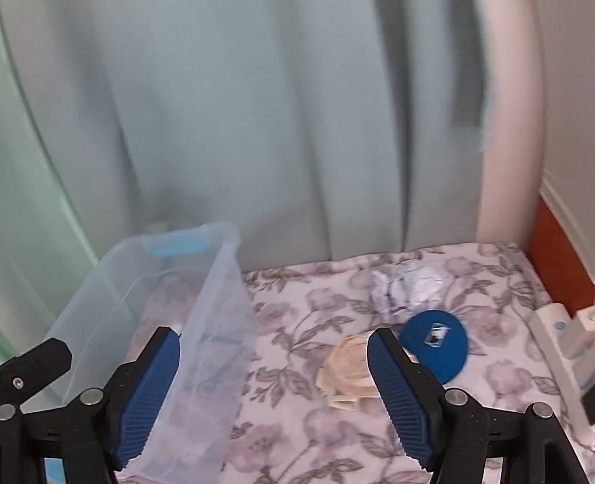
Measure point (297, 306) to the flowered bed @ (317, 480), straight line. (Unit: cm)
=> 25.1 centimeters
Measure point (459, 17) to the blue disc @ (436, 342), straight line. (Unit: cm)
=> 33.5 centimeters
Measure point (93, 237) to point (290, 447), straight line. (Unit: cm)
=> 41.5 centimeters
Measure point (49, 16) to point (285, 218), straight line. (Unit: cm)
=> 45.5 centimeters
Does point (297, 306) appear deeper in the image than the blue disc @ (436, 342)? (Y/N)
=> Y
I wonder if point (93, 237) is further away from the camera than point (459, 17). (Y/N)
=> Y
